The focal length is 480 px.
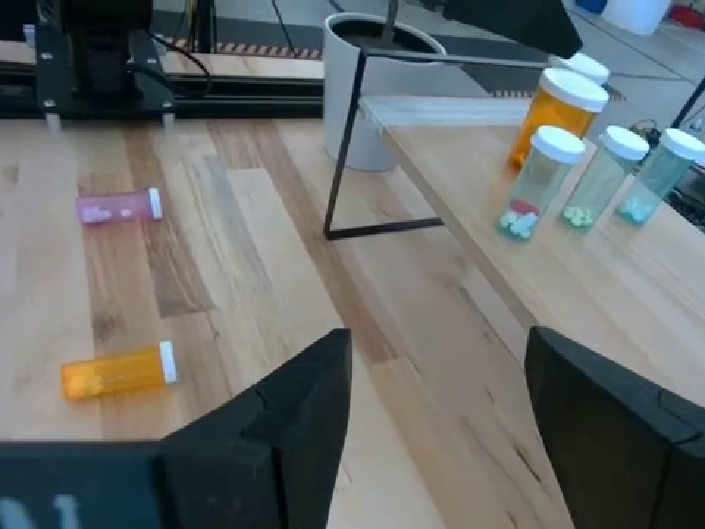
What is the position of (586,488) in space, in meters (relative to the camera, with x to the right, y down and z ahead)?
(0.039, 0.037, 0.074)

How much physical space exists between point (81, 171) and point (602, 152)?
1.464 ft

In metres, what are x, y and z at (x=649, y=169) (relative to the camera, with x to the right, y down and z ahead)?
(0.199, -0.063, 0.299)

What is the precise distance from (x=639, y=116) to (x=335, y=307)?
133.23 inches

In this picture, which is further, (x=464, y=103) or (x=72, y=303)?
(x=464, y=103)

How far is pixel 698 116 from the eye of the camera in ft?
9.684

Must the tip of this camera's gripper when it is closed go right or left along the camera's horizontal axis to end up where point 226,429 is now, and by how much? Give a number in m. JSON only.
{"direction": "left", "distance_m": 0.037}

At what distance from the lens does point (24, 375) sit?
314 millimetres

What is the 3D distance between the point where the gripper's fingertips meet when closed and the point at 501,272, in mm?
156

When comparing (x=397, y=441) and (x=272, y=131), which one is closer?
(x=397, y=441)

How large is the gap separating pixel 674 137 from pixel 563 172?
10.6 cm

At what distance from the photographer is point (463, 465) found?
1.061ft

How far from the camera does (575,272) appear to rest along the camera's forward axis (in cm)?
26.5

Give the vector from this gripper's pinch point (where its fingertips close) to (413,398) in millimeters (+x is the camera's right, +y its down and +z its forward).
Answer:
(26, 82, 246)

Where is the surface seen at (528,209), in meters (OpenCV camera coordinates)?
(0.100, -0.031, 0.262)

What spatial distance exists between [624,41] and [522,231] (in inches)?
200.27

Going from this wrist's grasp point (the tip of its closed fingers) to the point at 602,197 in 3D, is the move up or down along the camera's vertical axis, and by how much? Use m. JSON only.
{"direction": "up", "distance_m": 0.061}

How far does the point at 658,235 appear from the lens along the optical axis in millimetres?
313

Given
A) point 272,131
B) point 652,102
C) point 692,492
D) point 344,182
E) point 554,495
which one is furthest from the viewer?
point 652,102

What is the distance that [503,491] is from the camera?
31.4 centimetres

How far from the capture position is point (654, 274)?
27.9 cm

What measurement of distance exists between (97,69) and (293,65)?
292 mm

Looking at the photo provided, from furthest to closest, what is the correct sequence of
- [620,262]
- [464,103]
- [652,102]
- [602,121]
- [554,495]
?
[652,102] > [602,121] > [464,103] > [554,495] > [620,262]

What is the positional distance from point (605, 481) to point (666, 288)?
0.253 metres

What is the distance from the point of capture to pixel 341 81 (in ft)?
1.618

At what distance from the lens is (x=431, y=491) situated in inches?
12.07

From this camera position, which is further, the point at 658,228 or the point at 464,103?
the point at 464,103
